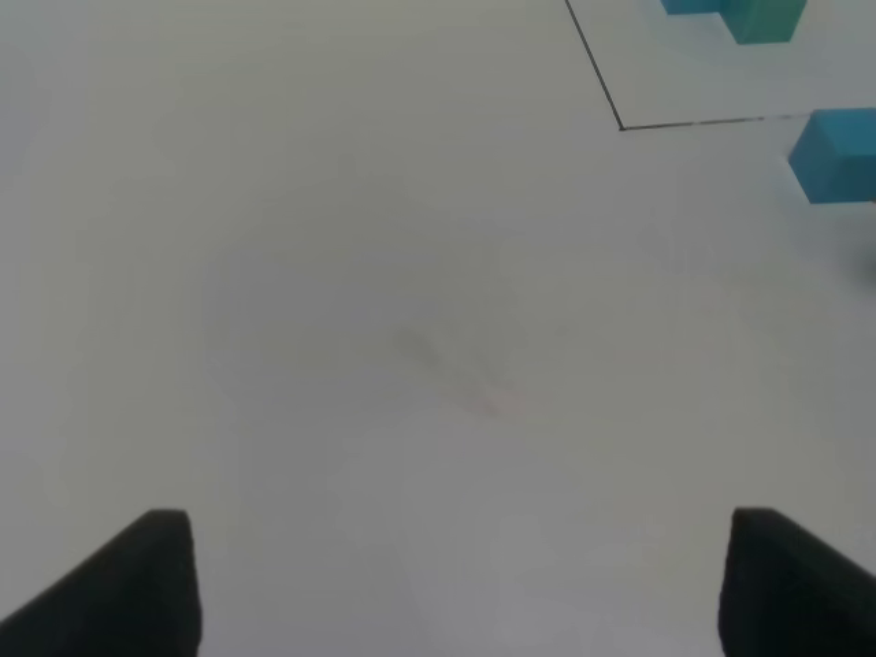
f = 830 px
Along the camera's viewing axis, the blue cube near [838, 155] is 48.4 centimeters out.
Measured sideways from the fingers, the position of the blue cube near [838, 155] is 22.6 centimeters to the right.
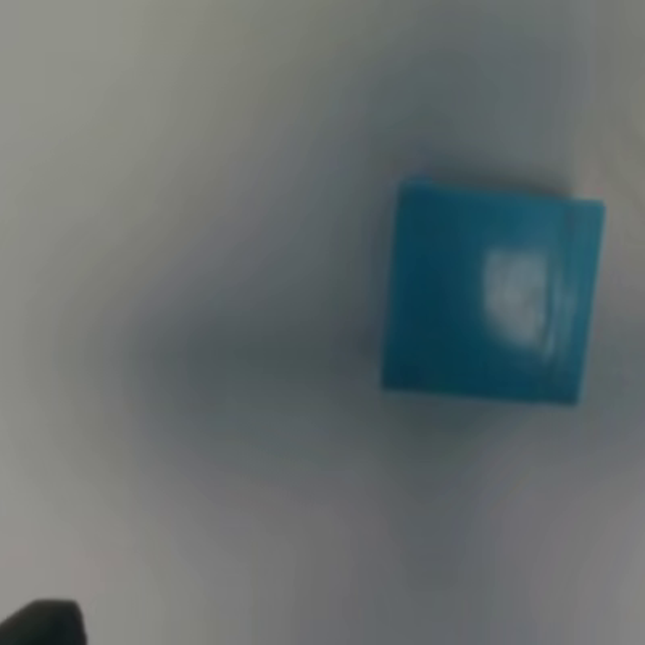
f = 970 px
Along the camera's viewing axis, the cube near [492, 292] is 19.3 centimeters out.
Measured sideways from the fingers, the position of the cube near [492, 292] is 0.7 centimeters to the right.
